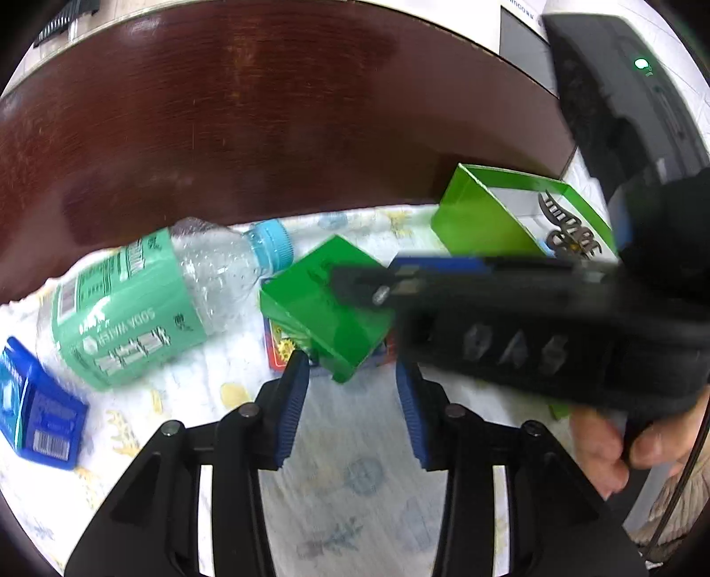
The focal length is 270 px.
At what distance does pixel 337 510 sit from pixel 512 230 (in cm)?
19.2

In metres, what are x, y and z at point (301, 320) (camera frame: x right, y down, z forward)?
(-0.024, 0.013, 0.117)

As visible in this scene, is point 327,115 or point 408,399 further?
point 327,115

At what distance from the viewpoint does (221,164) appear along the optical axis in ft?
0.44

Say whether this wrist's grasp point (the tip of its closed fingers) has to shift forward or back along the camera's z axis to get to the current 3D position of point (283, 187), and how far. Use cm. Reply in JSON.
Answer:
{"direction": "forward", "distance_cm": 3.2}

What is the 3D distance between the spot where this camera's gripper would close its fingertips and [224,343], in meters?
0.07

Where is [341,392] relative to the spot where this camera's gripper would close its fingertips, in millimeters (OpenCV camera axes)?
(-8, 19, 6)

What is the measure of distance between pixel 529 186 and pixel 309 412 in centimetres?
30.2

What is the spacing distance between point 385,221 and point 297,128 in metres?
0.10

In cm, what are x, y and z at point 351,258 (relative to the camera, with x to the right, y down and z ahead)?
(-0.3, -1.7, 14.5)

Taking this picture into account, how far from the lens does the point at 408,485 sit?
110 millimetres

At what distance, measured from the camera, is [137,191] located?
0.383 ft

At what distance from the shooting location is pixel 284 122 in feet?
0.42

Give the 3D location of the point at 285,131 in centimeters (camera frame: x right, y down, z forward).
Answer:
(-4.1, -9.1, 13.4)

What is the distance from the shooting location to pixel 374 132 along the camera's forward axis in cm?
15.4

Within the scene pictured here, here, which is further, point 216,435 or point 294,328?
point 294,328

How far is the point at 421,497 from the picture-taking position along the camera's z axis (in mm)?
106

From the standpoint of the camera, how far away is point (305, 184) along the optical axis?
0.17 metres

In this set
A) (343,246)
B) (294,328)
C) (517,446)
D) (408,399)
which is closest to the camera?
(517,446)

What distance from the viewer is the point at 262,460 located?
0.07m

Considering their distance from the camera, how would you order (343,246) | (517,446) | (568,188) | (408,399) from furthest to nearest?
(568,188) > (343,246) > (408,399) > (517,446)

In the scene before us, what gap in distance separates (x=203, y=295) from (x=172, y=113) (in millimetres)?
100

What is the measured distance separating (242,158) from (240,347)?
4.27 inches

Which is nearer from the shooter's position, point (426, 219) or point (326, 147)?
point (326, 147)

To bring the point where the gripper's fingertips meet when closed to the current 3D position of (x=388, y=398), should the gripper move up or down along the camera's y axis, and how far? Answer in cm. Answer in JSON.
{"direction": "down", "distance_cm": 2.4}

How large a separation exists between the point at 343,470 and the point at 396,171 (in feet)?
0.63

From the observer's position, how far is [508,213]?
15.7 centimetres
